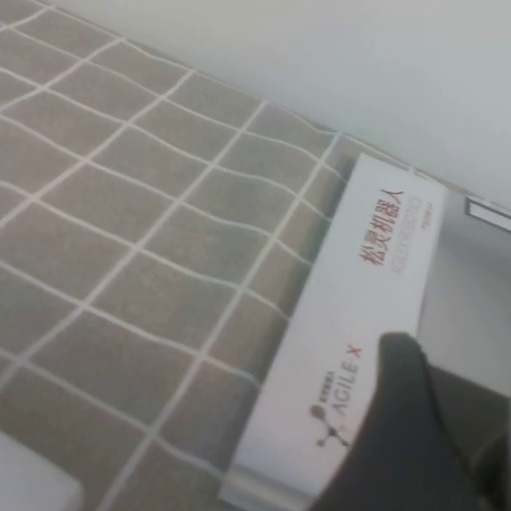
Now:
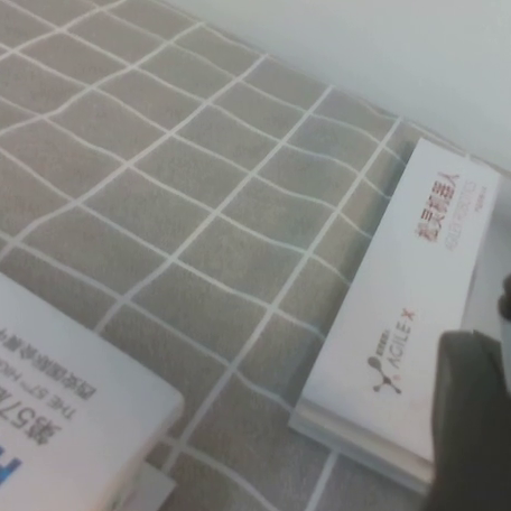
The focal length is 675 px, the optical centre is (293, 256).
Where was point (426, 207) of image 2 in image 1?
[370, 228]
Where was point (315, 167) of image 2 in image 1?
[248, 190]
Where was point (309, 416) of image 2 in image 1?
[243, 484]
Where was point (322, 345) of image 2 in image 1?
[257, 397]
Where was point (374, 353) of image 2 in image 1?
[318, 400]
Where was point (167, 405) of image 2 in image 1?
[60, 497]
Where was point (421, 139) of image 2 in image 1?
[362, 154]
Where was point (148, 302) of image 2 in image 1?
[51, 360]
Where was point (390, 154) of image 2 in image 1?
[330, 171]
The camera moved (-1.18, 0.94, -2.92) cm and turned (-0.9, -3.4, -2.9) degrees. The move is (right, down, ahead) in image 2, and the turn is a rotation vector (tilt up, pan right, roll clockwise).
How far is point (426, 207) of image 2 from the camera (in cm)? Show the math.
Same point in image 1: (370, 228)
Lens distortion: small
With the camera's turn undone = (370, 228) rotated by (0.9, 3.4, 2.9) degrees = (413, 222)
Parallax in y = 222 - 207 = 15 px
Pixels from centre = 222 - 256 = -34 px
Depth = (focal length · move down - pixels from centre · move ahead) / parallax = (675 · 0.94 - (-34) · (-2.92)) / 15 = (634.5 - 99.28) / 15 = 535.22 / 15 = 35.7 cm
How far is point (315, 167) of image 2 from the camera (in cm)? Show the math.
Same point in image 1: (248, 190)
Lens distortion: small
With the camera's turn undone = (248, 190) rotated by (0.9, 3.4, 2.9) degrees = (292, 178)
Parallax in x = 292 - 315 = -23 px
Pixels from centre = 292 - 293 = -1 px
Depth = (focal length · move right - pixels from centre · move ahead) / parallax = (675 · (-1.18) - (-1) · (-2.92)) / (-23) = (-796.5 - 2.92) / (-23) = -799.42 / (-23) = 34.8 cm
